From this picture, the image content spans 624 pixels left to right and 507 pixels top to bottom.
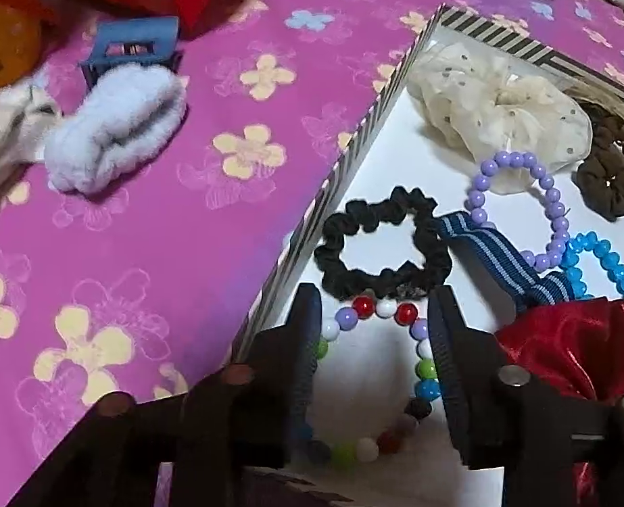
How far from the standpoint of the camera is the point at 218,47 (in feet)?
0.89

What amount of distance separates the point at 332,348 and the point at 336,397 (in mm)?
20

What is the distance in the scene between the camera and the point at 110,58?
0.22 meters

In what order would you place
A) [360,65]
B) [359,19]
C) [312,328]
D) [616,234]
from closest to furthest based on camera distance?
[312,328] < [616,234] < [360,65] < [359,19]

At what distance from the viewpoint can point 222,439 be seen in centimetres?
6.8

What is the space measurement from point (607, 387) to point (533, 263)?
86mm

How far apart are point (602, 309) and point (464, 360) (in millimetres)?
86

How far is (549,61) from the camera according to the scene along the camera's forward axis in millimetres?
264

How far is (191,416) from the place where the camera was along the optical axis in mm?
75

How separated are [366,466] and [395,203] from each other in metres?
0.12

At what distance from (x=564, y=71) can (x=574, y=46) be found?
0.14 metres

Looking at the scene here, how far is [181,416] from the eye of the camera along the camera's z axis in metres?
0.08

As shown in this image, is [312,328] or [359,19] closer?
[312,328]

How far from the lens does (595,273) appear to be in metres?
0.19

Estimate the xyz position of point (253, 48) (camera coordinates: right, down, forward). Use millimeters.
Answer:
(-46, -145, 272)

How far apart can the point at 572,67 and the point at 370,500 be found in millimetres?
326

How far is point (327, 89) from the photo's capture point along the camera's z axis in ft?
0.84

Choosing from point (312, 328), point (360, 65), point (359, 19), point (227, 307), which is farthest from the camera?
point (359, 19)

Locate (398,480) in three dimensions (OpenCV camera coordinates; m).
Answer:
(0.030, 0.088, 0.141)

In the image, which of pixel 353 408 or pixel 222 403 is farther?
pixel 353 408

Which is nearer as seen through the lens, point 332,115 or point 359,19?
point 332,115

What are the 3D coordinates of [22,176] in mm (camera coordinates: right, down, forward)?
(-172, -37, 198)

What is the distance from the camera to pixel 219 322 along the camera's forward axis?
17.2 cm
